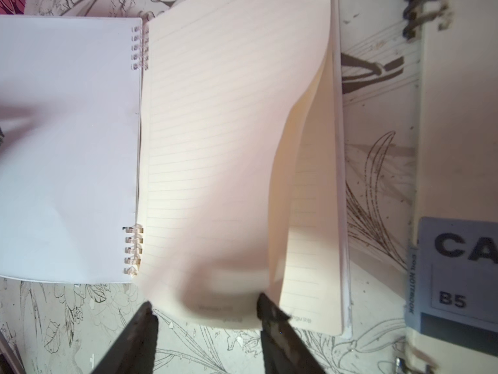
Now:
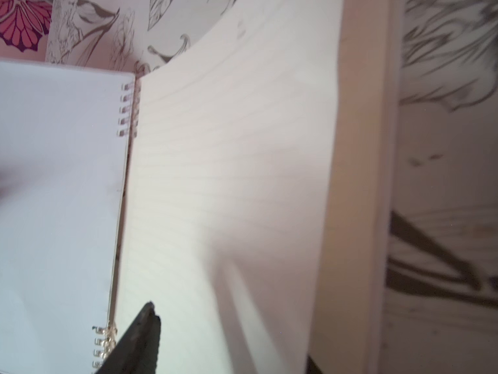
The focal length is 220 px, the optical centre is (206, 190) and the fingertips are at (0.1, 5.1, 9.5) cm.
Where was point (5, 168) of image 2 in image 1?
[36, 104]
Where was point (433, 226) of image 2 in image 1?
[357, 52]
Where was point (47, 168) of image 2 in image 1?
[72, 102]
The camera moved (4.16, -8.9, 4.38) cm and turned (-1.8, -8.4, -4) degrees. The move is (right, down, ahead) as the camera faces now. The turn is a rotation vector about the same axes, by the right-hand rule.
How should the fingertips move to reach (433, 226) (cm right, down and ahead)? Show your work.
Match in image 1: (357, 52)
Lens distortion: small, but non-square pixels can throw off triangulation
Depth ≈ 7.5 cm
Right of the camera = (x - centre x) · depth / focal length = (433 - 206) · 7.5 / 220 = 7.7 cm
Down from the camera = (y - centre y) · depth / focal length = (226 - 190) · 7.5 / 220 = 1.2 cm
Offset = (right, down, depth) - fingertips = (7.7, 1.2, 7.5) - (0.1, 5.1, 9.5) = (7.6, -3.9, -2.0) cm
Between the fingers? no
